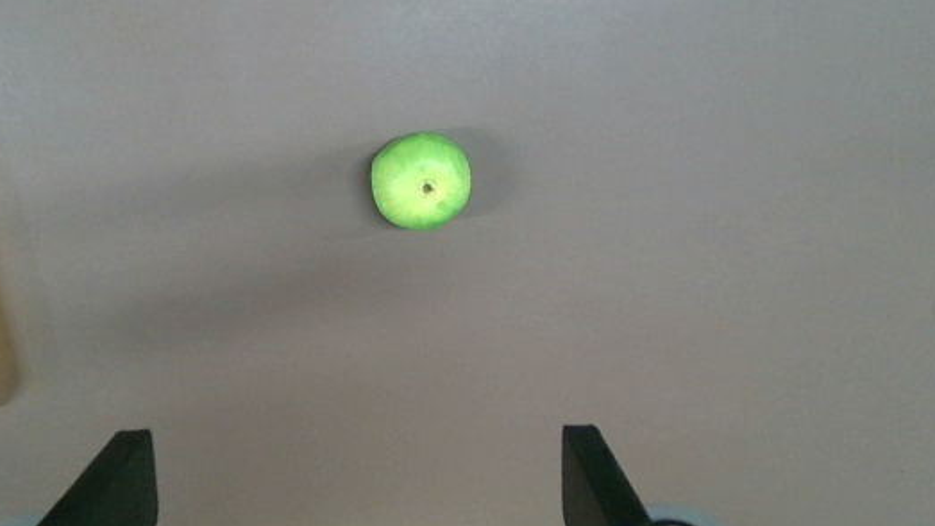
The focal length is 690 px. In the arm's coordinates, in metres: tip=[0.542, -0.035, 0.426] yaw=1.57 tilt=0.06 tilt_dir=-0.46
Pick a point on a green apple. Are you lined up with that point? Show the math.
Green apple: pixel (422, 176)
Spot straight below the gripper: (399, 185)
Error right in the picture ≈ 0.018 m
Error up in the picture ≈ 0.007 m
Picture right, in the arm's axes = (cos(yaw), sin(yaw)) = (cos(1.57), sin(1.57)) = (0.001, 1.000)
Picture up, in the arm's axes = (-sin(yaw), cos(yaw)) = (-1.000, 0.001)
Move = error right × picture right + error up × picture up = 0.018 × (0.001, 1.000) + 0.007 × (-1.000, 0.001) = (-0.007, 0.018) m
Target = tip + move = (0.542, -0.035) + (-0.007, 0.018) = (0.535, -0.017) m
Distance to move = √((-0.007)² + 0.018²) = 0.019 m
Lined up (within 0.02 m)? 0.019 < 0.02, so yes
